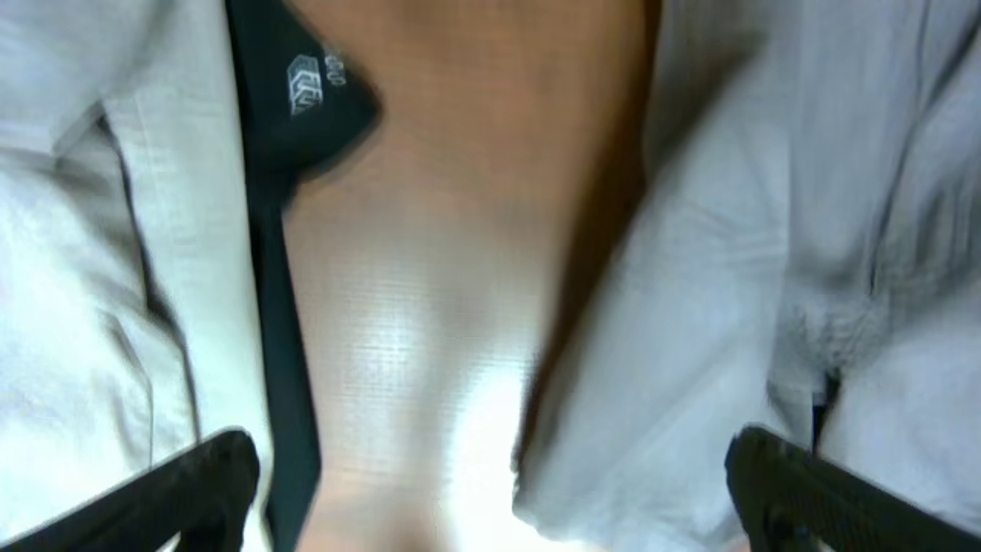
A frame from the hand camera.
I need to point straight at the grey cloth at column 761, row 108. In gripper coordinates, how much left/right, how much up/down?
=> right: 12.8 cm, then up: 4.0 cm
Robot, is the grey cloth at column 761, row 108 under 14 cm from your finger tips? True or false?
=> false
